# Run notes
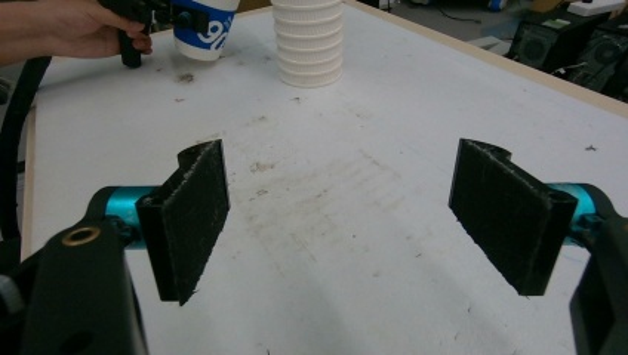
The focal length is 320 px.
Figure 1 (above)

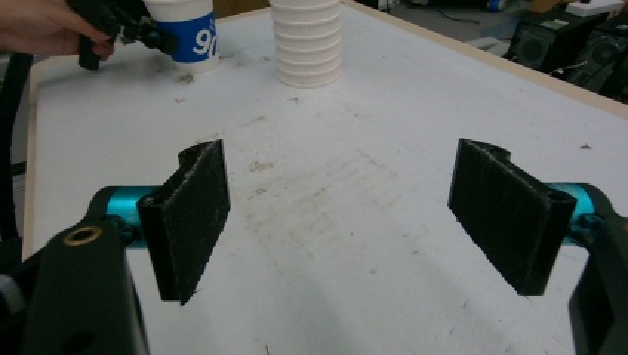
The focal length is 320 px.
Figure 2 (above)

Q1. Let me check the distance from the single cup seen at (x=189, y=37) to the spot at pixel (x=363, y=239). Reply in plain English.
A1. Straight line: 32.6cm.

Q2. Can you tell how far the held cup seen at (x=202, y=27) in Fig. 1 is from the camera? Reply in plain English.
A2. That's 38.0cm.

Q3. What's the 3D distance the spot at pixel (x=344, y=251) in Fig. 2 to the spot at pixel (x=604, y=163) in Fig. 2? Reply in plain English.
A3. Close to 24.2cm.

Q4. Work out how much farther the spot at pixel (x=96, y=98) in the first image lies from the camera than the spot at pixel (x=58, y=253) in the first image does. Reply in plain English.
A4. It's 32.2cm deeper.

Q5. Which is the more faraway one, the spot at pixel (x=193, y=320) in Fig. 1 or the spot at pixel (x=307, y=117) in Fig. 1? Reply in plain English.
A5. I'd go with the spot at pixel (x=307, y=117) in Fig. 1.

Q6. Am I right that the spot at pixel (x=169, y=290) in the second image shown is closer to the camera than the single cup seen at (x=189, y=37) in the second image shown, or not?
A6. yes

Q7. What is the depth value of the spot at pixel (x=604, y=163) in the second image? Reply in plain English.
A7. Somewhere near 27.2cm.

